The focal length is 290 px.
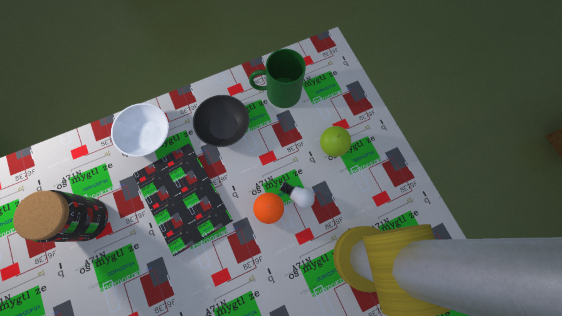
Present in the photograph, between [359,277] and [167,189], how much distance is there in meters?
0.42

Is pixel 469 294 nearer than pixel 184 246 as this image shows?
Yes

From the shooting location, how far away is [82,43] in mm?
1637

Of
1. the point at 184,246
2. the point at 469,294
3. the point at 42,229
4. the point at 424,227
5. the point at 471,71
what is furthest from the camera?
the point at 471,71

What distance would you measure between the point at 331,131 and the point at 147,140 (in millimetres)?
400

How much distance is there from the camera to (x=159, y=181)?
59.6 centimetres

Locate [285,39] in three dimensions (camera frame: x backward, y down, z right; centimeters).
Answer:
(-167.5, -69.4, 2.7)

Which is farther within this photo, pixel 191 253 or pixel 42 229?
pixel 191 253

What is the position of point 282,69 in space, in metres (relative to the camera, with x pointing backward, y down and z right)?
(-0.645, -0.198, 0.004)

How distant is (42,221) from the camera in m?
0.46

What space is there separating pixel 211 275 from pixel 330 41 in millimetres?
599

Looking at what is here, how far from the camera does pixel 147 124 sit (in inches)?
25.17

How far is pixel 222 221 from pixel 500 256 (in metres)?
0.46

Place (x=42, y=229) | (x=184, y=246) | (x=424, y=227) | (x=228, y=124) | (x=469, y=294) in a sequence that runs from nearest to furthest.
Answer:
(x=469, y=294)
(x=424, y=227)
(x=42, y=229)
(x=184, y=246)
(x=228, y=124)

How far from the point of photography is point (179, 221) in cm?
57.6

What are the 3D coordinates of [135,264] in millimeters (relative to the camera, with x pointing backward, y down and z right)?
(-566, 211, -286)

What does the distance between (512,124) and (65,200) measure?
1.97 metres

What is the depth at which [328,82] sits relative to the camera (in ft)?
2.24

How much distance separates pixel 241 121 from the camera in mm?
639

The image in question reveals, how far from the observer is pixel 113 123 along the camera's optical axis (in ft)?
1.98

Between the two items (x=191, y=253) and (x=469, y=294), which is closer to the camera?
(x=469, y=294)

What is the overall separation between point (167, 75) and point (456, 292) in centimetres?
165.9

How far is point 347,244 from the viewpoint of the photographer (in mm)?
551
